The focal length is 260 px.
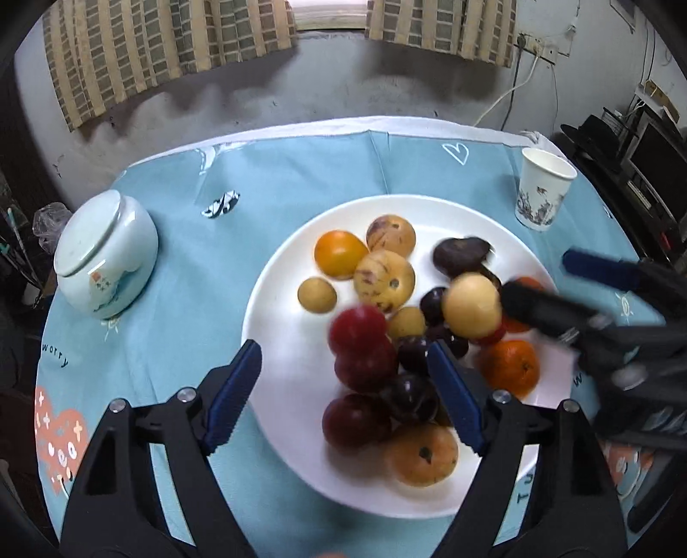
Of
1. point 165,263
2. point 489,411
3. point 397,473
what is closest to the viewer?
point 489,411

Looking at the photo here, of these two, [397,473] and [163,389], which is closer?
[397,473]

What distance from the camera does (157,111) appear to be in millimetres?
606

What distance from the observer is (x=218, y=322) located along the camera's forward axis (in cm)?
19.5

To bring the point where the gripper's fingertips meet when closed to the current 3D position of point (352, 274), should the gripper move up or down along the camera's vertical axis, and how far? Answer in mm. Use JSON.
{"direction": "up", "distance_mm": 33}

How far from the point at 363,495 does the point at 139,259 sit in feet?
0.858

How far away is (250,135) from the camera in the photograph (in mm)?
355

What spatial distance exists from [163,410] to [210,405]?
1.8cm

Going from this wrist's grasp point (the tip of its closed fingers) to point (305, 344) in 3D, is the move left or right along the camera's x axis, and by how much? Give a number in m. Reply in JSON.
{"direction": "left", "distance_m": 0.027}

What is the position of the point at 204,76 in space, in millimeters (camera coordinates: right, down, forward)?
(-431, -609, 564)

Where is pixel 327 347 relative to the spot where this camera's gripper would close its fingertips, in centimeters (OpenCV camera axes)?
(-1.1, 1.9, 5.2)

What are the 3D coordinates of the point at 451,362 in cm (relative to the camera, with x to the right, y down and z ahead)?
(4.3, 3.6, 9.5)

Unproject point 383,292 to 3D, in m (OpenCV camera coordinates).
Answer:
(0.027, 0.013, 0.175)

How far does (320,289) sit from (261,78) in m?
0.782

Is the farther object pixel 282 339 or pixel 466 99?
pixel 466 99

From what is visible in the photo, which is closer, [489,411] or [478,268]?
[489,411]

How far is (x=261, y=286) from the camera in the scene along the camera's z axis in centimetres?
18.1

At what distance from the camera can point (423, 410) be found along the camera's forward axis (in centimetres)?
12.1

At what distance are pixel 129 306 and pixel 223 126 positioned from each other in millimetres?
772

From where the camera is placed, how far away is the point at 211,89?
23.98 inches

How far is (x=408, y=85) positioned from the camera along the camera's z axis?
0.685 m

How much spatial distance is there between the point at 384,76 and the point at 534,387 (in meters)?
0.873

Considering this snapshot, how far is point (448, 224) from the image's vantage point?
227 mm

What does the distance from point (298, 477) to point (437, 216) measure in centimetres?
24.0

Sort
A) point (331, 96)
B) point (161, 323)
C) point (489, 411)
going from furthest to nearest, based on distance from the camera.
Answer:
1. point (331, 96)
2. point (161, 323)
3. point (489, 411)

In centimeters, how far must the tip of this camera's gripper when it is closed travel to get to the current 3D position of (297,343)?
6.3

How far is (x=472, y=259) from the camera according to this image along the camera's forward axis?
0.173 meters
